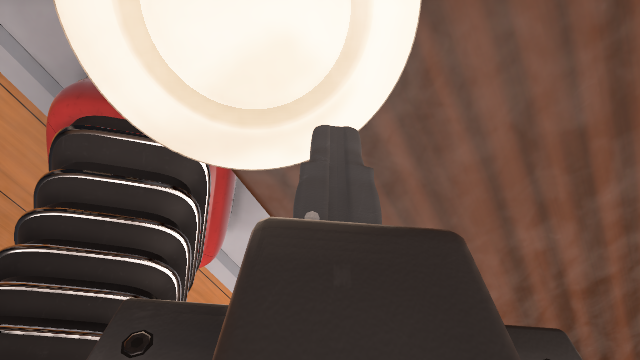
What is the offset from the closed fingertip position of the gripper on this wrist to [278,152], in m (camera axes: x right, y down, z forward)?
(-0.044, -0.006, 0.140)

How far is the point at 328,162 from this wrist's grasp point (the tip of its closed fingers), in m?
0.039

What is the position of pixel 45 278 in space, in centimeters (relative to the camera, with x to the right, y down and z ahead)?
(-48.7, 17.5, 61.9)

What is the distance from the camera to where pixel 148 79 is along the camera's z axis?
27.0 centimetres

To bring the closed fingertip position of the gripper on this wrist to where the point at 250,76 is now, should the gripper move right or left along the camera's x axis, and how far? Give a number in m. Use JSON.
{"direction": "left", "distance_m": 0.065}

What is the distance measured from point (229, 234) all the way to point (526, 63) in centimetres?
111.3

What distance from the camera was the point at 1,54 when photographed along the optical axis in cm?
91.9

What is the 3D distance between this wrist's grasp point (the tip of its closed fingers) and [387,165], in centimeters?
19.0

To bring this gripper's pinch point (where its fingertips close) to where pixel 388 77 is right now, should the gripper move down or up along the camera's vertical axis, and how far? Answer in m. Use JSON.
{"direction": "up", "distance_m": 0.066}

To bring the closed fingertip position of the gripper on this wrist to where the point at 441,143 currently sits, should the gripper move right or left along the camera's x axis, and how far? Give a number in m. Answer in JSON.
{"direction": "right", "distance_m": 0.113}

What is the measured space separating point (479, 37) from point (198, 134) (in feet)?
0.836

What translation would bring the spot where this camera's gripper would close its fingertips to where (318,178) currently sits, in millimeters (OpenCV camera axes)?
(-8, 18, -47)

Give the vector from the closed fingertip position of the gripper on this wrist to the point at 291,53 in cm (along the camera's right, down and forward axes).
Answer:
(-3.0, -8.5, 11.7)

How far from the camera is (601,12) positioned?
1.000 ft

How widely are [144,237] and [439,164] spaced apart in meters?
0.616

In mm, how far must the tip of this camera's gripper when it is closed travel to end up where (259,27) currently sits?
156

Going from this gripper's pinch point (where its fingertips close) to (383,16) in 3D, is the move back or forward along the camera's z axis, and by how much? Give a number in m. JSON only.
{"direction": "forward", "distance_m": 0.101}

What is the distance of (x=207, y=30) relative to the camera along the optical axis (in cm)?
26.9

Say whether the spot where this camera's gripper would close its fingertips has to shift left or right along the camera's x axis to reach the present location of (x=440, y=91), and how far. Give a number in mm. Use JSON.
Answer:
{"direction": "right", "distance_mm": 103}

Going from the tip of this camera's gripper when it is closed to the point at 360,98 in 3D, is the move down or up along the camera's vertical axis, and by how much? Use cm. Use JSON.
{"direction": "up", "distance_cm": 5.1}
